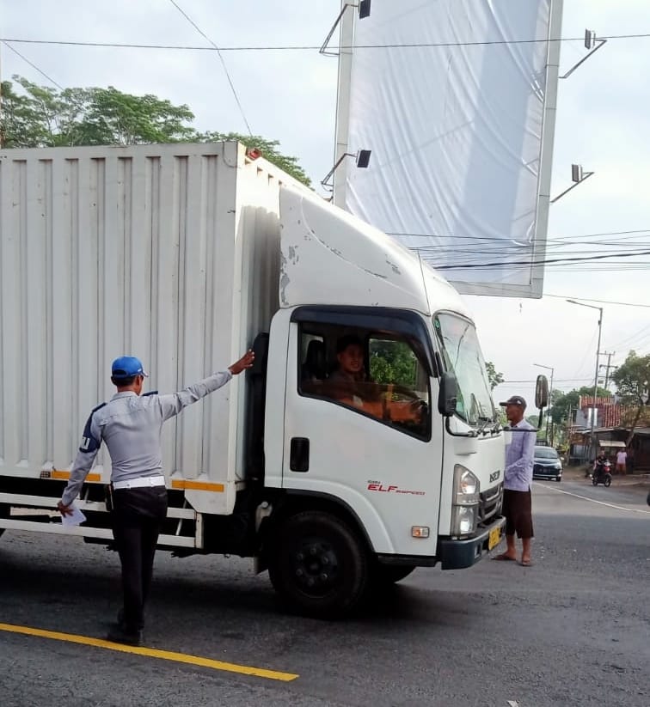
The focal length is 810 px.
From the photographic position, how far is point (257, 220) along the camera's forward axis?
5945 millimetres

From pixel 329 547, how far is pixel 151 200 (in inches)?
109

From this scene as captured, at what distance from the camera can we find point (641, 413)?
46.8 meters

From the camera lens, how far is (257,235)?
234 inches

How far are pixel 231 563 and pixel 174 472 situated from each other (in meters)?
2.42

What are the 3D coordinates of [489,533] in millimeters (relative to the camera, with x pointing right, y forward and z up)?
(1184, 5824, -1299)

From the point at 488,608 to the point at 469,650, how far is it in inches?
48.6

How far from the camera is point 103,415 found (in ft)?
16.4

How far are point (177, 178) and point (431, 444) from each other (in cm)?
258

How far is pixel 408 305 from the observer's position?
218 inches

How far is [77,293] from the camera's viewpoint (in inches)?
234

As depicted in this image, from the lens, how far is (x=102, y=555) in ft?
26.0

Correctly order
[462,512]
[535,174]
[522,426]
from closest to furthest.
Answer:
1. [462,512]
2. [522,426]
3. [535,174]

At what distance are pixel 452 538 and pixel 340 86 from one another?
18.5 m

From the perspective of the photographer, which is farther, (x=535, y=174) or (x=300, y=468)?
(x=535, y=174)

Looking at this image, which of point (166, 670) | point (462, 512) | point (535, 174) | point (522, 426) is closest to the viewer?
point (166, 670)

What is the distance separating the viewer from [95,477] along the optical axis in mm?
5820

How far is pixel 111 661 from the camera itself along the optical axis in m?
4.66

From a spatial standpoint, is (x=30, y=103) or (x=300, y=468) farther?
(x=30, y=103)

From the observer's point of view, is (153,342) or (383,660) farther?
(153,342)

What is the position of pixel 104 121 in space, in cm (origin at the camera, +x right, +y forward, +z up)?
(-598, 2195, 629)

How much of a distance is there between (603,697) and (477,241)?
18.2 meters

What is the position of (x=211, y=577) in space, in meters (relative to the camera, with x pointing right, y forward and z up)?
(-1.01, 7.16, -1.98)
